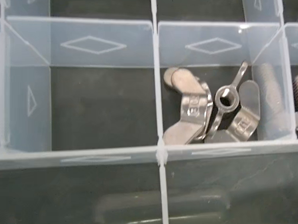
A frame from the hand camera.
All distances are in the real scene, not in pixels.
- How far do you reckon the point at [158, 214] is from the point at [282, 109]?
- Estimated: 0.104 m.
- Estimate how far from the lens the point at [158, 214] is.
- Around 0.179 m.
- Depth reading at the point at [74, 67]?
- 0.205 m.
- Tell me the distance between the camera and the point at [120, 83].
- The depth is 0.202 m.
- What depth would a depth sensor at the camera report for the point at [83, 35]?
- I'd estimate 0.165 m.
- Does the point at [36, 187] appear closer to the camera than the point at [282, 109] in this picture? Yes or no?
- No.
